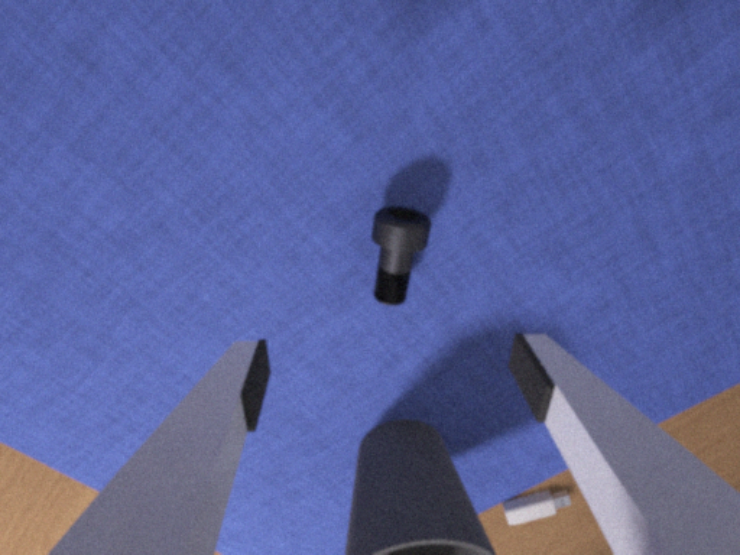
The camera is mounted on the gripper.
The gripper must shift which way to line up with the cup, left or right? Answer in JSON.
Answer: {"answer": "right"}
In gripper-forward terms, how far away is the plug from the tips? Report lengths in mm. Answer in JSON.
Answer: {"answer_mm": 82}
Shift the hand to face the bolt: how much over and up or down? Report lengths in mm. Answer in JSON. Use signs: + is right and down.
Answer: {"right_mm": 8, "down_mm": -3}
